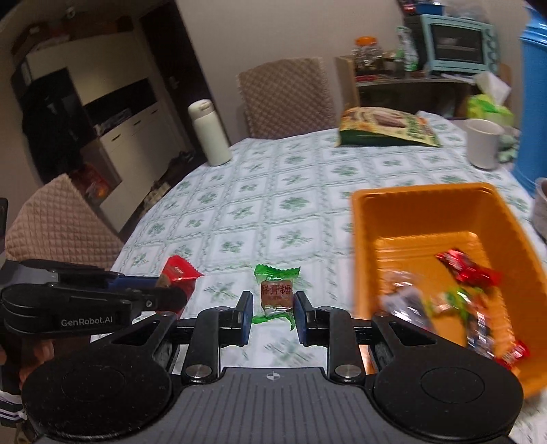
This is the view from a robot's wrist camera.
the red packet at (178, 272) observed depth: 19 cm.
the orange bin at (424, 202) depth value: 28 cm.
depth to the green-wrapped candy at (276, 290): 14 cm.
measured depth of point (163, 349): 7 cm.
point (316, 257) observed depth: 34 cm.
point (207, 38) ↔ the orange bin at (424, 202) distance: 144 cm.
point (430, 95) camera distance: 110 cm.
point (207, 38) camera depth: 107 cm.
